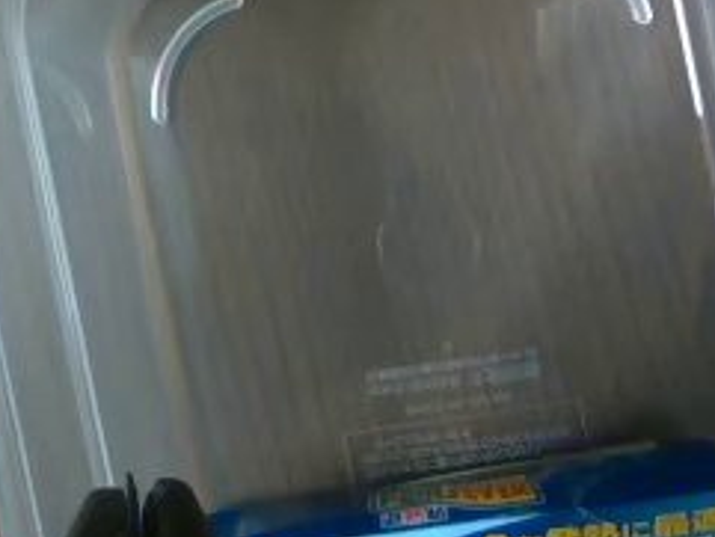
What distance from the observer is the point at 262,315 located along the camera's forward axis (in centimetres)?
20.2

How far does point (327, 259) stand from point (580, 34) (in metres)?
0.065

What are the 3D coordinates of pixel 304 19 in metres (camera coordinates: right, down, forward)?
(-0.011, -0.050, 0.193)

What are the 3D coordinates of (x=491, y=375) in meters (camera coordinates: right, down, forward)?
(0.025, 0.021, 0.208)

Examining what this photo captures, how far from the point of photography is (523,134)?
200 mm

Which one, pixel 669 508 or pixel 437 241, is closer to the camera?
pixel 669 508

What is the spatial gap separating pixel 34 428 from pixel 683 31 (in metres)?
0.151

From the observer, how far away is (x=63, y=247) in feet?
0.631

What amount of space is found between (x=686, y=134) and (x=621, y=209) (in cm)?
1.8

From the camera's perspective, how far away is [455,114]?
0.199 m

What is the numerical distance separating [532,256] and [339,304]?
0.128 feet

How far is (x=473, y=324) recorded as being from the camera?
20.6 centimetres

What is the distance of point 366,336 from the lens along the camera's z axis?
0.204 m

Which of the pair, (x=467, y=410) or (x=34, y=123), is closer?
(x=34, y=123)

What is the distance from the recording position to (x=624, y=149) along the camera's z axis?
20.2 cm

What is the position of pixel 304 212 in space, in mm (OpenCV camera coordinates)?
(-11, -12, 199)

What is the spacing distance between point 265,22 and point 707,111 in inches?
3.42

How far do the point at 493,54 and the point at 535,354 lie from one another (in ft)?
0.198

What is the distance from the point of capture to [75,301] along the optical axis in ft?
0.640

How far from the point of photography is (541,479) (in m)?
0.195
